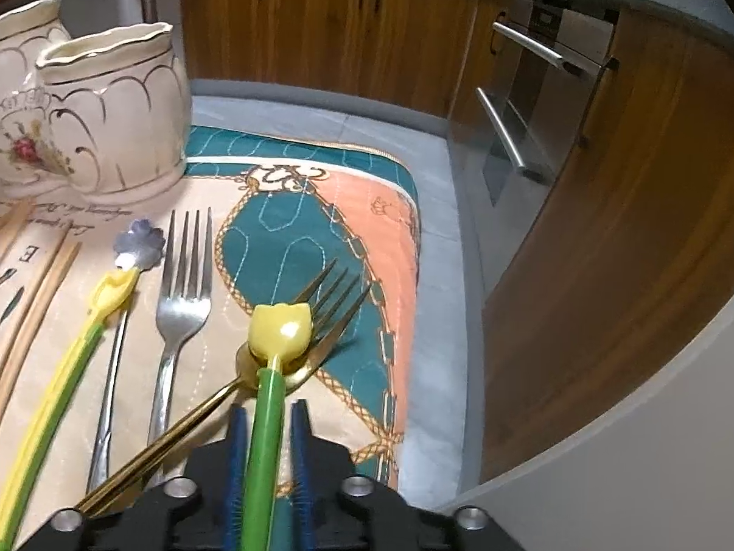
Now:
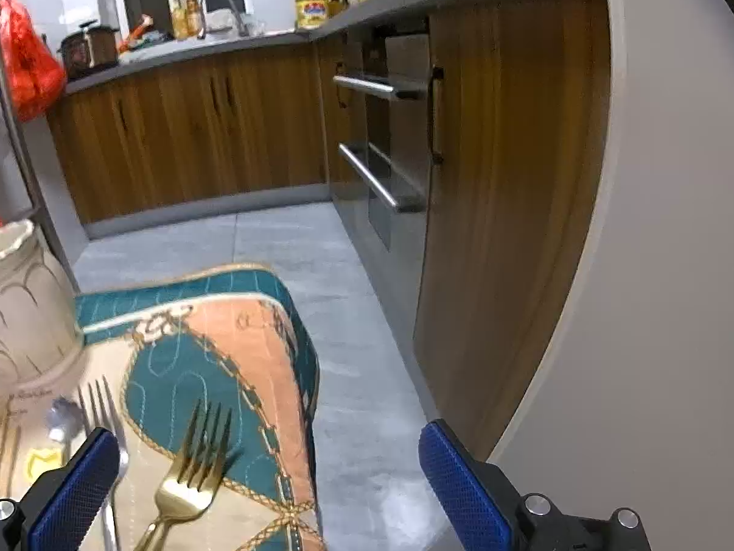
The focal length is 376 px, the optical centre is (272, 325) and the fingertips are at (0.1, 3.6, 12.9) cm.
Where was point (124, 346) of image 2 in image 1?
[233, 187]
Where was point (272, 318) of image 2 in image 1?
[409, 217]
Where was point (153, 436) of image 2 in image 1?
[248, 295]
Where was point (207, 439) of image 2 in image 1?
[327, 309]
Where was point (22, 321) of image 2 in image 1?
[125, 121]
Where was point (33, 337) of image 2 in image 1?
[132, 144]
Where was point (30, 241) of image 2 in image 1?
[165, 39]
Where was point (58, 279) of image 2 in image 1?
[182, 90]
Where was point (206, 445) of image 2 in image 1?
[323, 315]
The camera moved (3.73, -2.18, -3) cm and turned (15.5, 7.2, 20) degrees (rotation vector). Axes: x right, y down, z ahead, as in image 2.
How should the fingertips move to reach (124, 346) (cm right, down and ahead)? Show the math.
Same point in image 1: (233, 187)
Lens distortion: too large to triangulate
Depth ≈ 25.1 cm
Right of the camera ≈ -10.4 cm
Down from the camera ≈ 1.5 cm
Offset = (right, down, depth) - fingertips = (-10.4, 1.5, 25.1) - (0.1, 3.6, 12.9) = (-10.5, -2.1, 12.2) cm
If I closed now, would that point be between the fingertips? no
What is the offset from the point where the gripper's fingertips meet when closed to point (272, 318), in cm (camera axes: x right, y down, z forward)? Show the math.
Same point in image 1: (409, 217)
Lens distortion: too large to triangulate
Depth ≈ 25.9 cm
Right of the camera = (x - centre x) * depth / focal length = (272 - 272) * 25.9 / 376 = 0.0 cm
Down from the camera = (y - centre y) * depth / focal length = (318 - 325) * 25.9 / 376 = -0.5 cm
Offset = (right, down, depth) - fingertips = (0.0, -0.5, 25.9) - (0.1, 3.6, 12.9) = (-0.1, -4.1, 13.0) cm
If I closed now, would that point be between the fingertips? no
